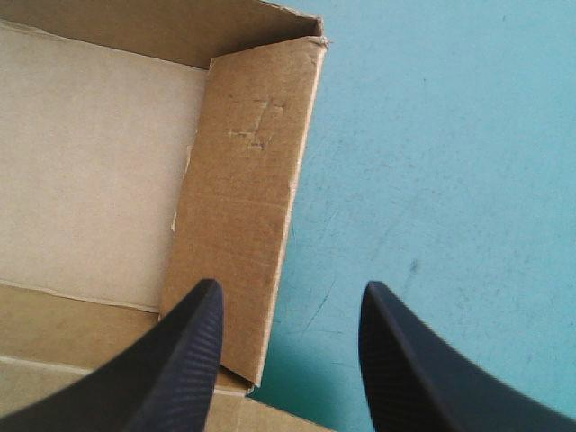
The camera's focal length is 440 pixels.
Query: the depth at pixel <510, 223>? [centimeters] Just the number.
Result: 34.2
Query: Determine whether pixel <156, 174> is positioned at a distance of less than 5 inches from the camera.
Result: No
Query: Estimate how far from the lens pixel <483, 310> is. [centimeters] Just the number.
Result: 33.4
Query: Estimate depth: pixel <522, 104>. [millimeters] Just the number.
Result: 351
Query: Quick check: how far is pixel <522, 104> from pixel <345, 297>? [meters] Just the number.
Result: 0.205
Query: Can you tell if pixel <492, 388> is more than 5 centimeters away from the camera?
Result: Yes
